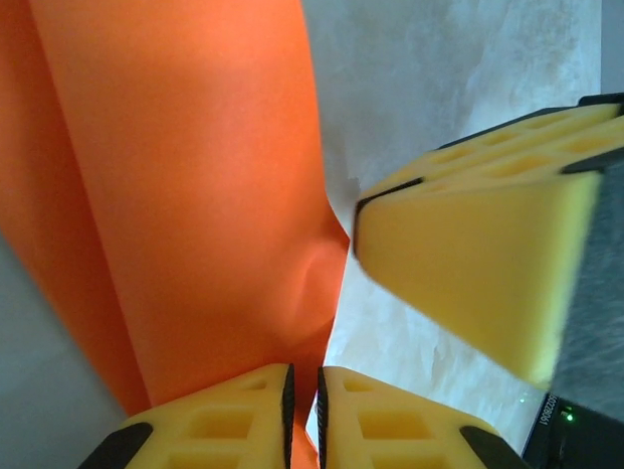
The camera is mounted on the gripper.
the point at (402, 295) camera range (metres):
0.076
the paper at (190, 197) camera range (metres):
0.084
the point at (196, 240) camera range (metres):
0.086
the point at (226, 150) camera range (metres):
0.088
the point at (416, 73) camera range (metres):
0.147
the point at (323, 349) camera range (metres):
0.116
